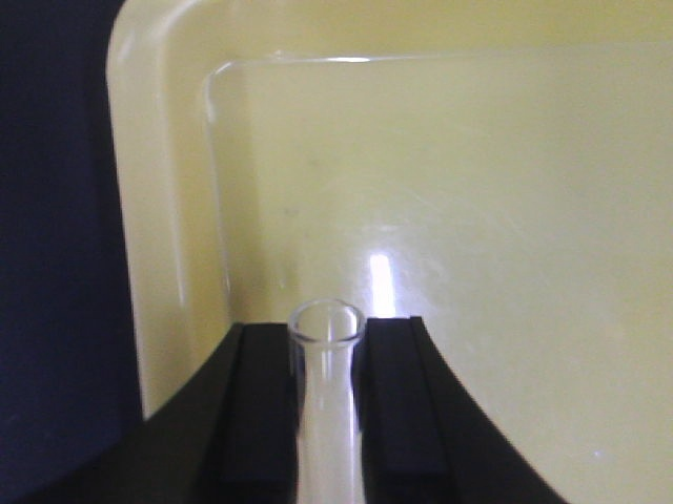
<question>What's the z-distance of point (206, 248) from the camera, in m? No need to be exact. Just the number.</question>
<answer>0.16</answer>
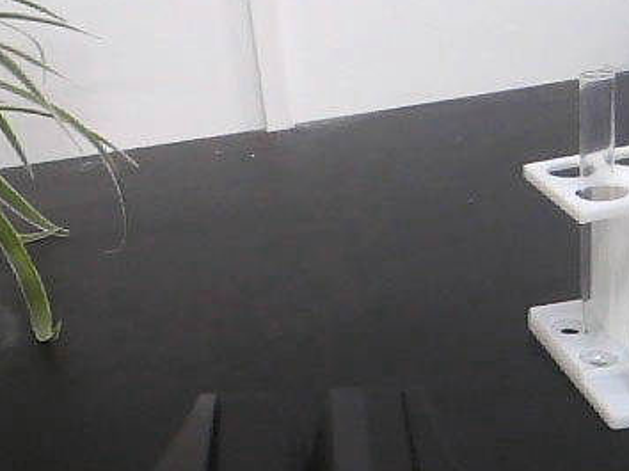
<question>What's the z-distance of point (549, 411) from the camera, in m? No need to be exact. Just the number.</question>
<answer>0.41</answer>
